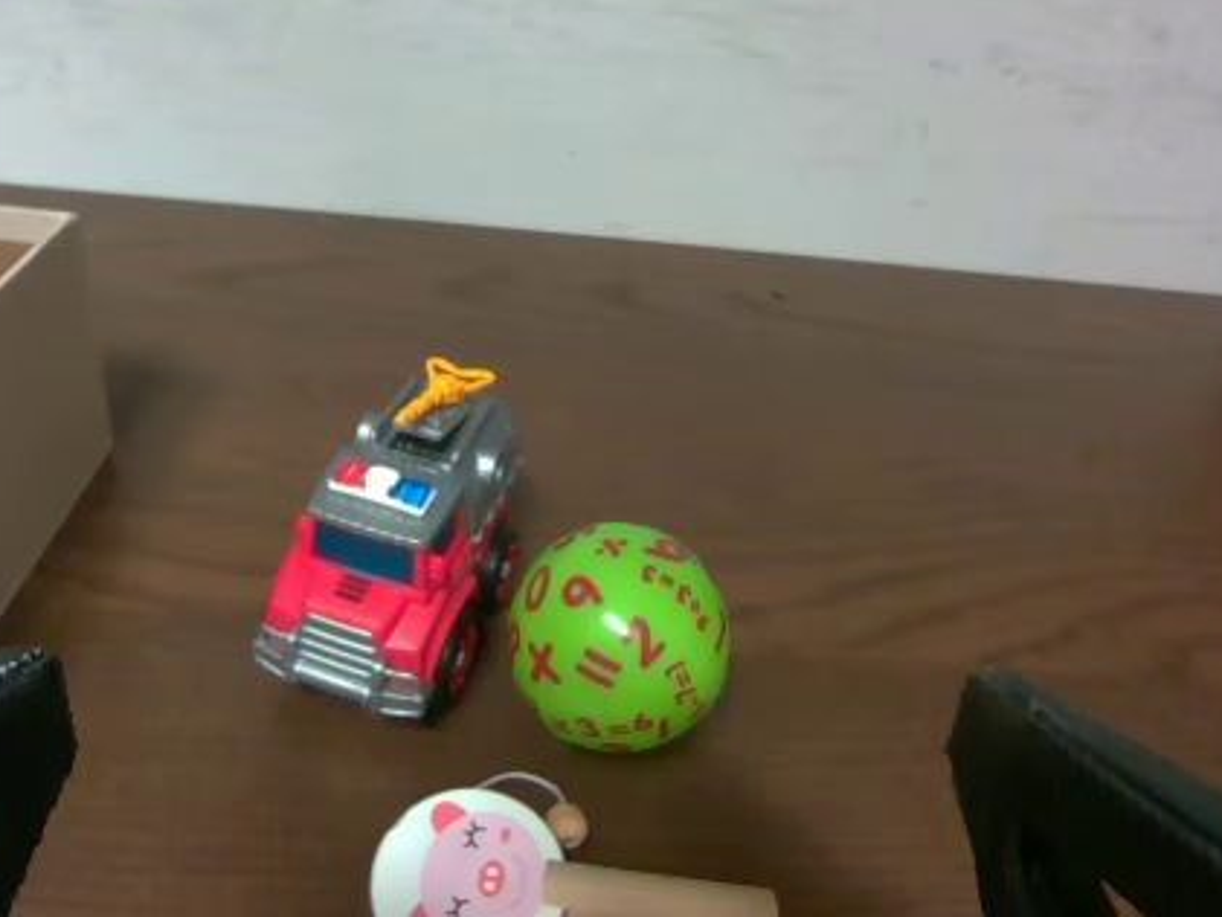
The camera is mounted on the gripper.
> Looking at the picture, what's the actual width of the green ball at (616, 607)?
6.2 centimeters
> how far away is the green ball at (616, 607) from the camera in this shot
25.2 centimeters
